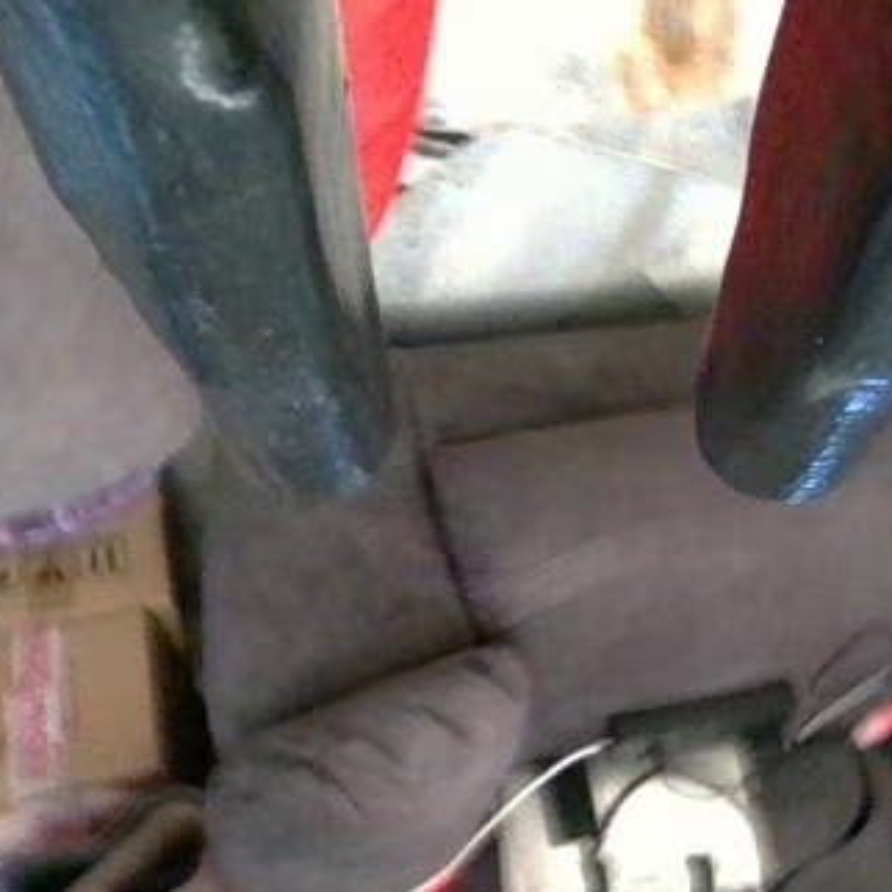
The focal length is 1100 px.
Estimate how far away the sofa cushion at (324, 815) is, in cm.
90.3
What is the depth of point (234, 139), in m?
0.057
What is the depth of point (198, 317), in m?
0.068
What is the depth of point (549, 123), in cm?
104.4
